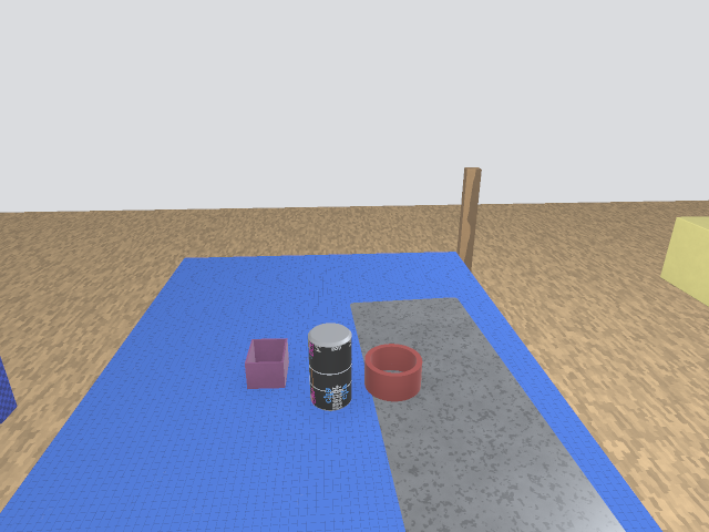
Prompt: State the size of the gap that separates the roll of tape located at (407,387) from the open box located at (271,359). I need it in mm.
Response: 132

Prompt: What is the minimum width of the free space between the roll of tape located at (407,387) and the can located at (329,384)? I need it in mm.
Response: 28

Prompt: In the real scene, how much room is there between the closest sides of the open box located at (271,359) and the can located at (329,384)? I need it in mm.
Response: 49

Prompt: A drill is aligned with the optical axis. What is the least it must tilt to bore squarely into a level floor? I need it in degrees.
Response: 67

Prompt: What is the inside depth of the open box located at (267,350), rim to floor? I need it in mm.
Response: 47

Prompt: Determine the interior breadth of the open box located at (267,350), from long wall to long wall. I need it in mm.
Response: 56

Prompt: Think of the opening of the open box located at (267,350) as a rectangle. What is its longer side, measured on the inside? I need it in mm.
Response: 69

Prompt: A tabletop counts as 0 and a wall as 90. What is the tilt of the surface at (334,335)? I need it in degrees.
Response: 0

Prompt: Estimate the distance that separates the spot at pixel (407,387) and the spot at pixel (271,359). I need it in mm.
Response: 252

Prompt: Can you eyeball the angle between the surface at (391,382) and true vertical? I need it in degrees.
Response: 0

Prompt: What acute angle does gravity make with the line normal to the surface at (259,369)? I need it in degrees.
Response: 89

